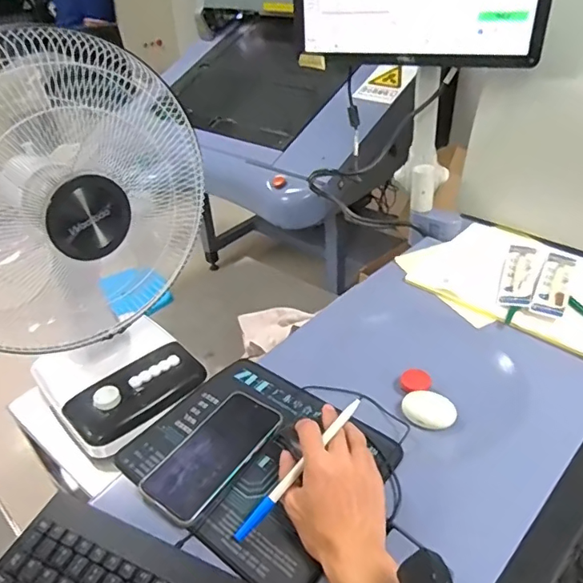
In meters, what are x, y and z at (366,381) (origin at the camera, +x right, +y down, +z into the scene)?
(0.098, 0.118, 0.655)

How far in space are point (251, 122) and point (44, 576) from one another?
1.64 m

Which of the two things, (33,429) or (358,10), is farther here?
(33,429)

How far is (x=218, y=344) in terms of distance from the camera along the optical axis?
3.833 feet

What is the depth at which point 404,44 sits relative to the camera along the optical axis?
2.479 feet

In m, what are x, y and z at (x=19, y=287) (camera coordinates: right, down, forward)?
(-0.411, -0.007, 0.754)

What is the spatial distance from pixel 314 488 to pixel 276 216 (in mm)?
1177

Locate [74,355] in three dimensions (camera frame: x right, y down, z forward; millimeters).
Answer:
(-422, 126, 970)

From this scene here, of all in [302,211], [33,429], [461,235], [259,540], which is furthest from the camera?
[302,211]

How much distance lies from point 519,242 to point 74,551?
77.8cm

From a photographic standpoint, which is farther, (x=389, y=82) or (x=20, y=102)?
(x=389, y=82)

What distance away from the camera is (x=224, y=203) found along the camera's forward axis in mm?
2338

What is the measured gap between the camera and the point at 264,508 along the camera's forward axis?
0.47m

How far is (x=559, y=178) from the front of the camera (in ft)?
2.69

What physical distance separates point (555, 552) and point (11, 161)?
2.829 ft

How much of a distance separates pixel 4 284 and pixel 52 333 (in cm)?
11.6

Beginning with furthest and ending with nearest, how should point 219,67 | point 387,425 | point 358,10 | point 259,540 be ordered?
1. point 219,67
2. point 358,10
3. point 387,425
4. point 259,540

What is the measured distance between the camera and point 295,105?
5.873ft

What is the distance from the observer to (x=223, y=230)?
8.082 ft

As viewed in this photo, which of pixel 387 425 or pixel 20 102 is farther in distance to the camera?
pixel 20 102

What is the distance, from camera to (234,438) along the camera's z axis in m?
0.55

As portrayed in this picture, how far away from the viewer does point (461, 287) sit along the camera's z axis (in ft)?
2.51

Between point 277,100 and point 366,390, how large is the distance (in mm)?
1411
